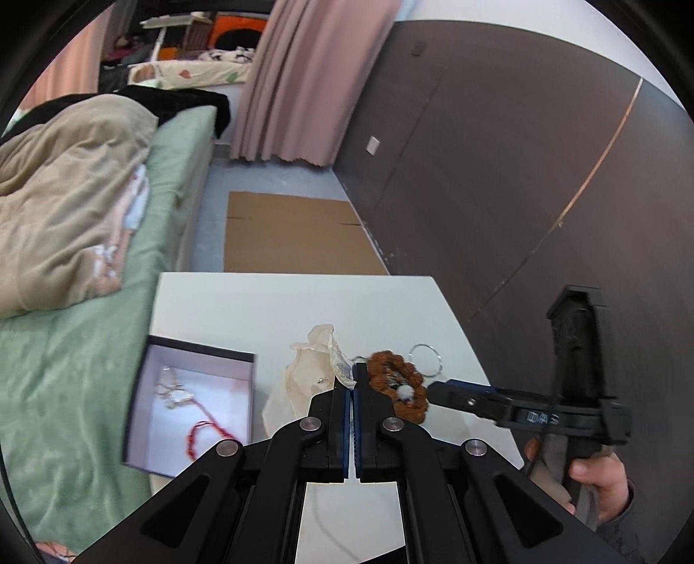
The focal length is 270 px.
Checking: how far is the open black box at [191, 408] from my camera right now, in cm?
20.8 cm

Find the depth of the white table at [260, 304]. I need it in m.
0.318 m

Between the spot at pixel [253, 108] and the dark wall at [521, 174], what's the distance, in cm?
135.0 cm

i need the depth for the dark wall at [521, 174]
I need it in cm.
57.3 cm

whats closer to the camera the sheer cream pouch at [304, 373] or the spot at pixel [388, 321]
the sheer cream pouch at [304, 373]

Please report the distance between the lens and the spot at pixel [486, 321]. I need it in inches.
28.5 in

